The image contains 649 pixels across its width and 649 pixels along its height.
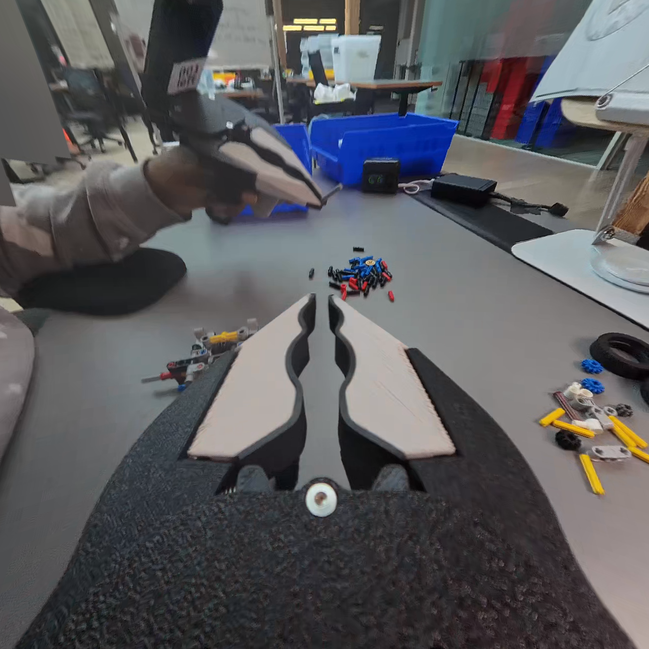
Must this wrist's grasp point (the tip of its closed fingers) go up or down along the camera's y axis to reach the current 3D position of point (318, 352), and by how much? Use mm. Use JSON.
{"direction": "down", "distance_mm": 41}

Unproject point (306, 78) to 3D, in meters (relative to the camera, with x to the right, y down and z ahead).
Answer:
(-0.270, -3.740, 4.147)

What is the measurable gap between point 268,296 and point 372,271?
137 mm

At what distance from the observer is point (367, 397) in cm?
7.8

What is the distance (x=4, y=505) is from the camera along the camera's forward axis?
6.73 inches

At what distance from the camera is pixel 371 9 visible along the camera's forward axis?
4961 millimetres

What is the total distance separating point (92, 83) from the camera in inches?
146.45

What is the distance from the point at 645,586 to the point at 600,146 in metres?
5.158

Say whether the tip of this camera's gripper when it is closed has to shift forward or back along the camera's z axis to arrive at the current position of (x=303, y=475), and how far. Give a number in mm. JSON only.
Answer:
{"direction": "forward", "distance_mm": 28}

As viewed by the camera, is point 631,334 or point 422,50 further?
point 422,50

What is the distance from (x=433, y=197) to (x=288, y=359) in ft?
1.908

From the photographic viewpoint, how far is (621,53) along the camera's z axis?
269 mm

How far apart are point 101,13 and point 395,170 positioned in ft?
7.523

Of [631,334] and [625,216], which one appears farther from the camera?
[625,216]

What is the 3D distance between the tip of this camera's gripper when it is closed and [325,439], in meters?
0.107

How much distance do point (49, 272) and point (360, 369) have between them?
434 mm

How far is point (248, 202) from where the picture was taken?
0.272m

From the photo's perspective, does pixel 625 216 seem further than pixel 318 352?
Yes

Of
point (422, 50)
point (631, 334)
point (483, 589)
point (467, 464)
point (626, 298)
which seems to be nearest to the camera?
point (483, 589)

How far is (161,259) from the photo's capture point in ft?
1.181

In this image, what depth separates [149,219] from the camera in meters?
0.308

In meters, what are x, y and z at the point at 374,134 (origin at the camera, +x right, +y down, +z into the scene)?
(0.102, -0.392, 0.560)

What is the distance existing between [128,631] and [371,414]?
56 mm

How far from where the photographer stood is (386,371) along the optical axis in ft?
0.285

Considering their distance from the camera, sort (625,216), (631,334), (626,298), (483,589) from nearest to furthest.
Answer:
(483,589) → (631,334) → (626,298) → (625,216)

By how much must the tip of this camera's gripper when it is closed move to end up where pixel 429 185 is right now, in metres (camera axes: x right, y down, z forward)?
(0.231, -0.291, 0.445)

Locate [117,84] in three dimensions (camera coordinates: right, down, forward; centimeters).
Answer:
(-275.0, -319.5, 362.2)
